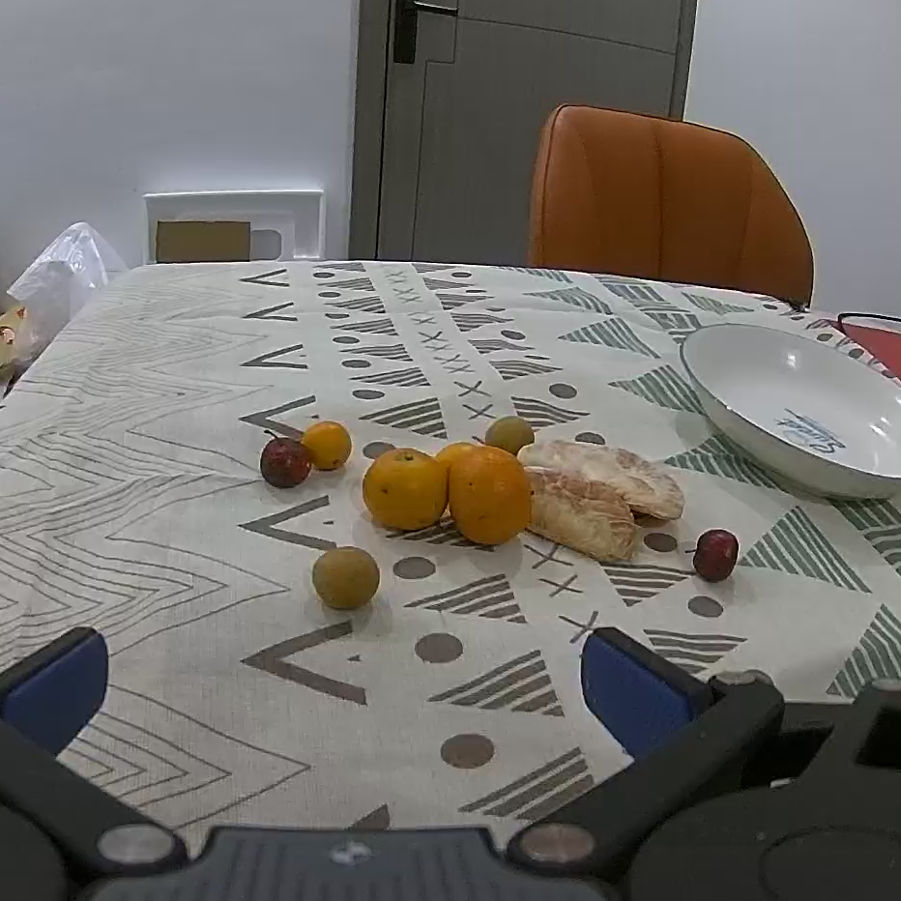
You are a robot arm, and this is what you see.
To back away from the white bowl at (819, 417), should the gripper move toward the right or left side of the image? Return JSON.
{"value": "left"}
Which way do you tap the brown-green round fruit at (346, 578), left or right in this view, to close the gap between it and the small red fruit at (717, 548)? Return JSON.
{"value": "right"}
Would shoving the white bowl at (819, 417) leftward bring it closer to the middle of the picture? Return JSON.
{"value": "yes"}
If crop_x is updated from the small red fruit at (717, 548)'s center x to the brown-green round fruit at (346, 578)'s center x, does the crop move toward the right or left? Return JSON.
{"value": "left"}
